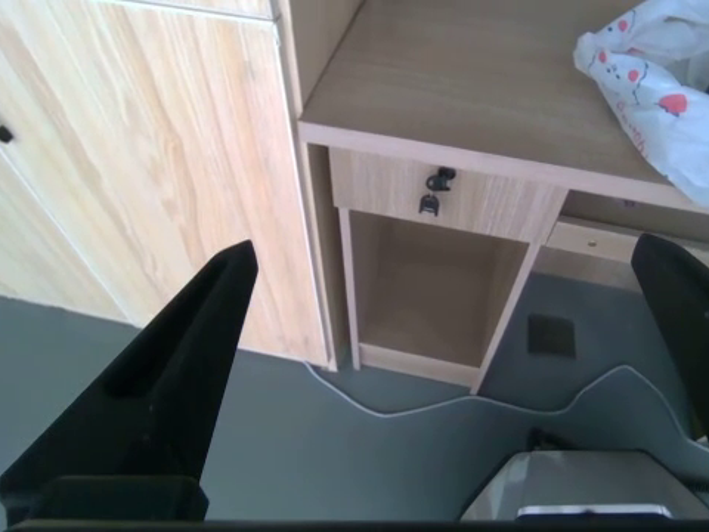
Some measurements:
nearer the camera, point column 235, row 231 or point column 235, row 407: point column 235, row 231
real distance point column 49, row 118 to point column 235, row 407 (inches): 26
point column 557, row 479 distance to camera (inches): 27
